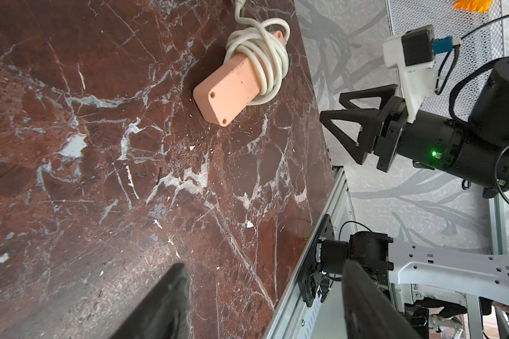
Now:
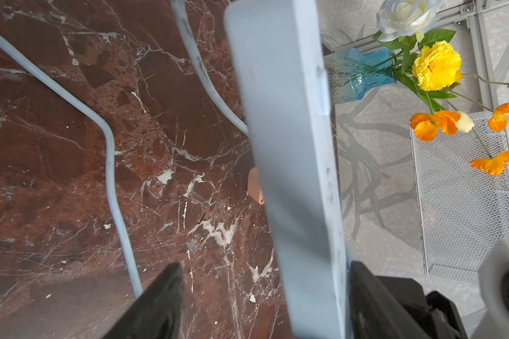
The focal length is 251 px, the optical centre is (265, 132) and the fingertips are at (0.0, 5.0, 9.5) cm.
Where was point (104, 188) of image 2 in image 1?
out of view
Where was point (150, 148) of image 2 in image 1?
[22, 113]
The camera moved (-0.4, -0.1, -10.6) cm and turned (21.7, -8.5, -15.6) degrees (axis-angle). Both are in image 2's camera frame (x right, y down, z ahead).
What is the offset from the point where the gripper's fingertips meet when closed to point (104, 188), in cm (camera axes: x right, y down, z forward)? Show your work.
In image 1: out of view, so can't triangulate
Depth by eye ≈ 26.2 cm
Right of the camera ≈ -16.8 cm
Down from the camera ≈ 5.4 cm
Offset = (right, down, depth) − fingertips = (-16.8, 5.4, 26.2) − (0.0, 5.0, 9.5) = (-16.8, 0.4, 16.7) cm
Between the fingers? no
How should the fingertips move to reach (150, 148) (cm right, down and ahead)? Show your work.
In image 1: (22, 113)
Lens distortion: small
Without the rotation = (22, 113) rotated by (-21.7, 8.5, 15.6) degrees = (86, 152)
Disparity in x = 86 − 150 = -64 px
Pixels from centre = 86 − 265 = -179 px
Depth = (focal length × move right − pixels from centre × move ahead) ÷ disparity = (251 × (-0.4) − (-179) × (-10.6)) ÷ (-64) = (-100.4 − 1897.4) ÷ (-64) = -1997.8 ÷ (-64) = 31.2 cm
Right of the camera ≈ -14.2 cm
Down from the camera ≈ 1.8 cm
Offset = (right, down, depth) − fingertips = (-14.2, 1.8, 31.2) − (0.0, 5.0, 9.5) = (-14.2, -3.2, 21.7) cm
Between the fingers? no
